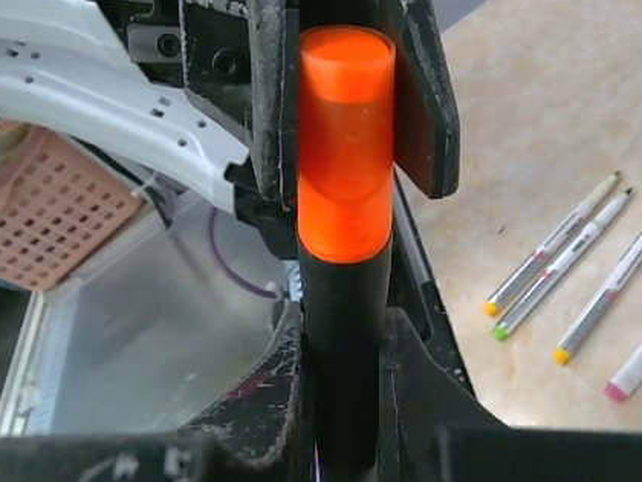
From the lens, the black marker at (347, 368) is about 11 cm away.
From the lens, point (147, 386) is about 62 cm away.
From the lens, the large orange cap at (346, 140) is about 9 cm away.
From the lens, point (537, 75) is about 50 cm away.
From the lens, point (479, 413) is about 8 cm away.
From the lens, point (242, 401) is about 9 cm away.
